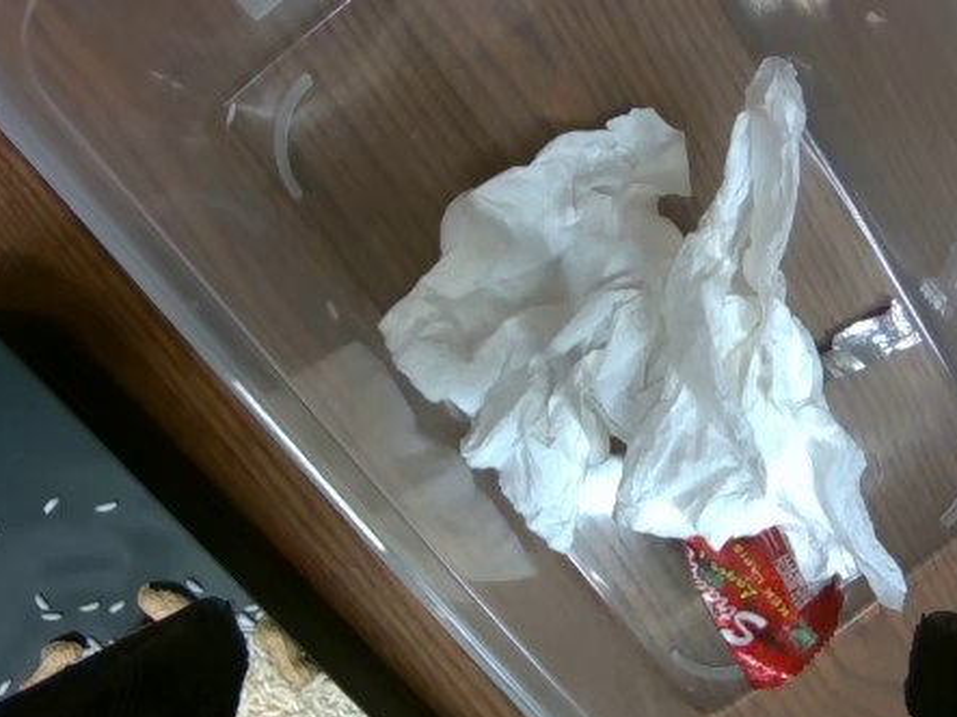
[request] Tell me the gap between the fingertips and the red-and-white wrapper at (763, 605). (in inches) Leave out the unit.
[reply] 5.5
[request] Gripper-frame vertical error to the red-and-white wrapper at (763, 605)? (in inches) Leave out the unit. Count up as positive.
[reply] -3.3
